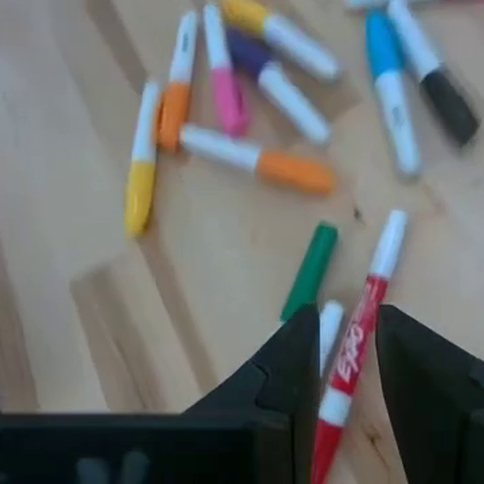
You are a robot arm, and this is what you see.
The red-and-white marker @ 354,340 sits 17.3 centimeters from the camera.
The green-capped marker @ 309,273 sits 18.6 centimeters from the camera.
The up/down offset of the red-and-white marker @ 354,340 from the tool axis, in the gripper's frame, is 4.1 centimeters down.
Laterally, the red-and-white marker @ 354,340 lies away from the gripper tips by 0.9 centimeters to the right.
To be in line with the green-capped marker @ 309,273, the fingertips should slide 0.9 centimeters to the left.
